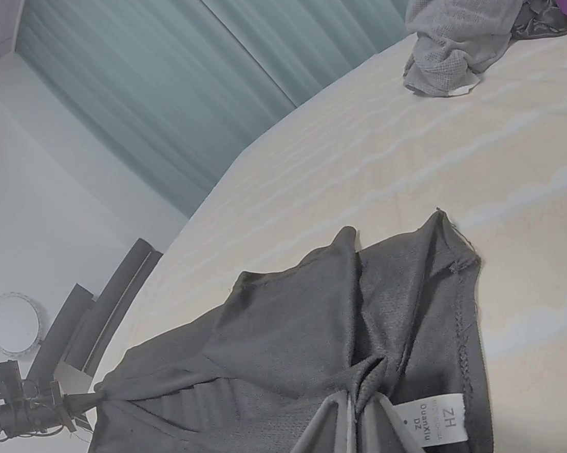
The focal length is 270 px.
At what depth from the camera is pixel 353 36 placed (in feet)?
4.058

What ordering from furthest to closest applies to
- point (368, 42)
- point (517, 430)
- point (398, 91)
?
point (368, 42)
point (398, 91)
point (517, 430)

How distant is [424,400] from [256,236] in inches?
12.48

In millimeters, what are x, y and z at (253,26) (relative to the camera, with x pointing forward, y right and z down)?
(1391, -222, -1144)

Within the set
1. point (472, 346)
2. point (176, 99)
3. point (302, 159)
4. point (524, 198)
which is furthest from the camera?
point (176, 99)

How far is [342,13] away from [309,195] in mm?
1379

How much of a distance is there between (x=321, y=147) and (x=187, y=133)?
6.450 feet

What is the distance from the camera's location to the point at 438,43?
0.248 m

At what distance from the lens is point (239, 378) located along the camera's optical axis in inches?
7.06

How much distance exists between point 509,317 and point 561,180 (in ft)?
0.305

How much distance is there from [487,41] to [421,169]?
25.0 cm

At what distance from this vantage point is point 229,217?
0.589m

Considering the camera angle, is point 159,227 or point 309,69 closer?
point 309,69

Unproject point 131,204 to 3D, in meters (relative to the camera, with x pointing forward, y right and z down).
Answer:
(2.417, -1.420, -0.224)

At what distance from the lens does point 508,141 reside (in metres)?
0.150

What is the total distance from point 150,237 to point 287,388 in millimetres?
2678

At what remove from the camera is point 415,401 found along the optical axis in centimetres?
8.1

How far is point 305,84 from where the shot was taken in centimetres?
151.7

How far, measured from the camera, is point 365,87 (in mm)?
587

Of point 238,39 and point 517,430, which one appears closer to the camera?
point 517,430

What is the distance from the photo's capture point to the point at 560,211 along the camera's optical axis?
92 mm

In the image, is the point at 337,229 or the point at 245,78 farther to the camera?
the point at 245,78

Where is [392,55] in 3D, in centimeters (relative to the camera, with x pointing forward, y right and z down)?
(72.9, 31.2, -55.3)
